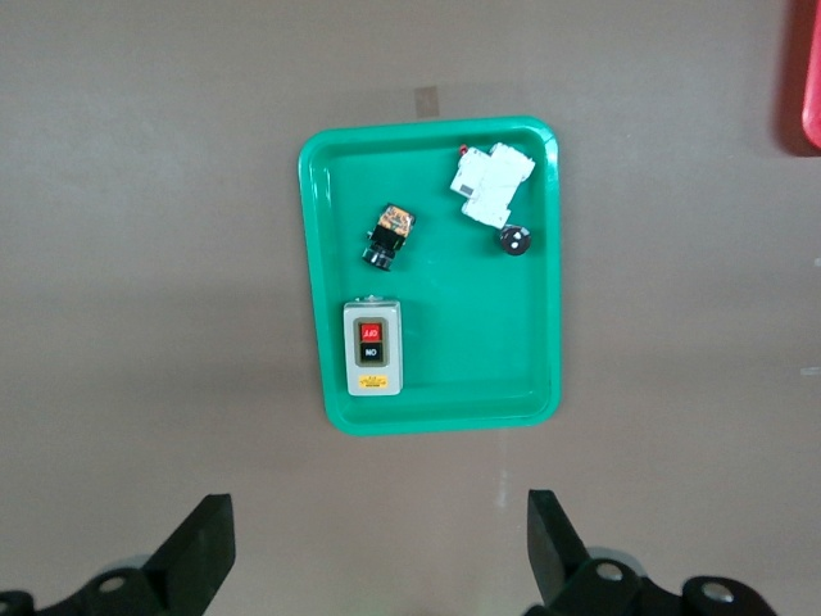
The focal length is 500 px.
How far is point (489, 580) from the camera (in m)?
0.64
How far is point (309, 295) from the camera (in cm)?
55.7
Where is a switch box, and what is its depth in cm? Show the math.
Pixel: (372, 320)
Endpoints: (371, 298), (374, 394)
Size in pixels = sqrt((374 - 371)^2 + (394 - 298)^2) = 96 px
True size ≈ 10.1 cm
Distance = focal length * true size / size in pixels = 500 * 10.1 / 96 = 52.6 cm
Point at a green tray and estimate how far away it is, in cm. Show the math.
Pixel: (480, 307)
Endpoints: (426, 122), (444, 429)
Size in pixels = sqrt((444 - 426)^2 + (429 - 122)^2) = 308 px
True size ≈ 33.1 cm
Distance = focal length * true size / size in pixels = 500 * 33.1 / 308 = 53.7 cm
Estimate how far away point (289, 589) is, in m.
0.64
